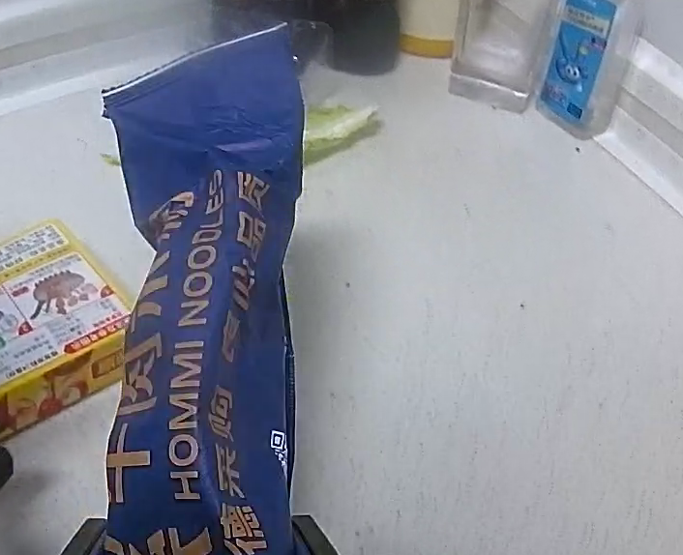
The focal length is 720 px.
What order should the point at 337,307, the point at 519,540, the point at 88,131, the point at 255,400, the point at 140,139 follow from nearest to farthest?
the point at 255,400, the point at 140,139, the point at 519,540, the point at 337,307, the point at 88,131

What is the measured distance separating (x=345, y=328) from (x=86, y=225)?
0.122m

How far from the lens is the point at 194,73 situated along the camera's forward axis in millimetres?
168

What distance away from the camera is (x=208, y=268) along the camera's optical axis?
0.430 ft

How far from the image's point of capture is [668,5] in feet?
1.185

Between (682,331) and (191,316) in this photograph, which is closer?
(191,316)

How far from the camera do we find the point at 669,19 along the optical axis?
0.364m

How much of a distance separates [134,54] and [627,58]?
0.287m

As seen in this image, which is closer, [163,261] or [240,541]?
[240,541]

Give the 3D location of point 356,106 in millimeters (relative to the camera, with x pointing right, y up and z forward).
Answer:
(10, 94, 393)

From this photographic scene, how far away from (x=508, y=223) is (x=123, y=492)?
26.3 centimetres

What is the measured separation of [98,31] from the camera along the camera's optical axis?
38.3cm

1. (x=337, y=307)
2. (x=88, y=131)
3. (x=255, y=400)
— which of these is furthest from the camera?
(x=88, y=131)

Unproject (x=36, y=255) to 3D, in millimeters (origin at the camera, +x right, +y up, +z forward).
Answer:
(-111, 10, 248)

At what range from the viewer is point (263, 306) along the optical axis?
13.8 centimetres

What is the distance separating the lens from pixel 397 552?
0.710ft

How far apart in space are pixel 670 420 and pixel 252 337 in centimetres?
20.9

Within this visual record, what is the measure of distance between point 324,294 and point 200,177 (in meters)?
0.140

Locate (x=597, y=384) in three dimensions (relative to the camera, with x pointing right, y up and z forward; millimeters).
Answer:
(104, -40, 277)

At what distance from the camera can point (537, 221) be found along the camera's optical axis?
343 mm

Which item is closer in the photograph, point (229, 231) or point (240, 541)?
point (240, 541)

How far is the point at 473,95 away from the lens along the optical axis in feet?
1.363

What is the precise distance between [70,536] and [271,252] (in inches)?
4.90
